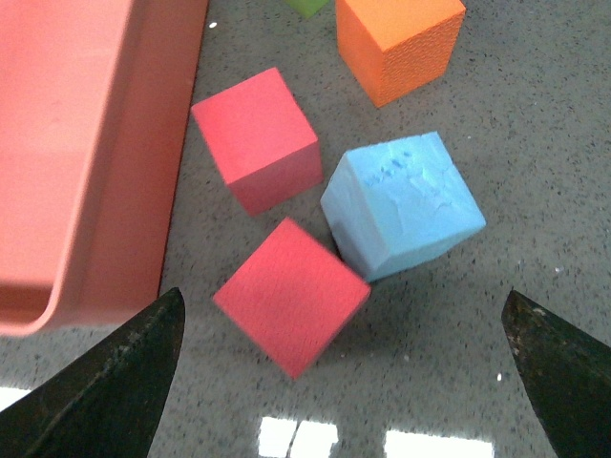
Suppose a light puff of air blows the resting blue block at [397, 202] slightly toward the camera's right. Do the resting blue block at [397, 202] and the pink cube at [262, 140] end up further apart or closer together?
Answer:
further apart
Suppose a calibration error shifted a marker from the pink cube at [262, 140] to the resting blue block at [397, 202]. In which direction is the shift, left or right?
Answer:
right
